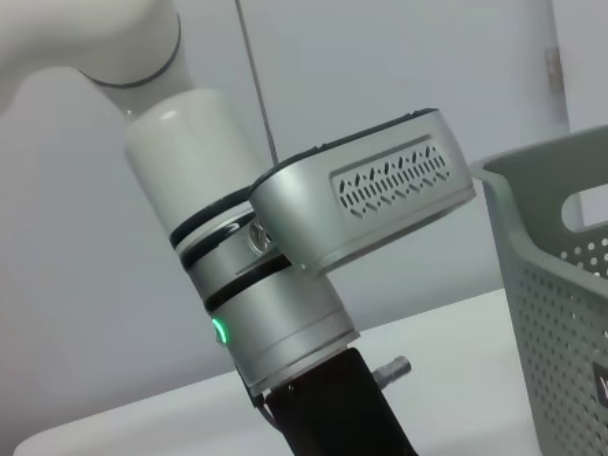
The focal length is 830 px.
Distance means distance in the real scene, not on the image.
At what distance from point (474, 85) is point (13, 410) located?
0.55m

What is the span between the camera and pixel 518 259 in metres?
0.44

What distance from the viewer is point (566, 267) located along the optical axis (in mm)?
401

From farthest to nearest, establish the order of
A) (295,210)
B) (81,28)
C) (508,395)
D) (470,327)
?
(470,327) > (508,395) > (81,28) > (295,210)

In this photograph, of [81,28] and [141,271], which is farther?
[141,271]

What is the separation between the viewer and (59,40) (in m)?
0.42

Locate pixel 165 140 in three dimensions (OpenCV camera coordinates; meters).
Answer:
(-0.071, -0.045, 0.425)

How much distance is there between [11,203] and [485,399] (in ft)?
1.49

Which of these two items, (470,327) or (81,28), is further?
(470,327)

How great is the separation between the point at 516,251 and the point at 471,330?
1.118 ft

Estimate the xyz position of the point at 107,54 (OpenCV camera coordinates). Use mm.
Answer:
(-99, -88, 424)

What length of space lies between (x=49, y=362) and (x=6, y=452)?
3.80 inches

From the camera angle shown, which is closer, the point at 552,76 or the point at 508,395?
the point at 508,395

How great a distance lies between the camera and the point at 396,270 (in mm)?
861

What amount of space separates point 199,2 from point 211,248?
42.4 cm

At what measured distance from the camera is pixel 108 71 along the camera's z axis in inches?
17.15

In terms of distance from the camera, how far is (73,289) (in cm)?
79.2

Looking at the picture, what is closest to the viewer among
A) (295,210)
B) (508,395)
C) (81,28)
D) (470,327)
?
(295,210)

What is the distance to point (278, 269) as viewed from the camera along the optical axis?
15.70 inches

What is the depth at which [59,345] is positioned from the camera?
79.8 centimetres

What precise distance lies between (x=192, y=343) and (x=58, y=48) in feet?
1.49

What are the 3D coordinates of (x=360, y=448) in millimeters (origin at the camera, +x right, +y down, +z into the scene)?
(26, 102, 382)

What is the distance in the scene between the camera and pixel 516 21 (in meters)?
0.82
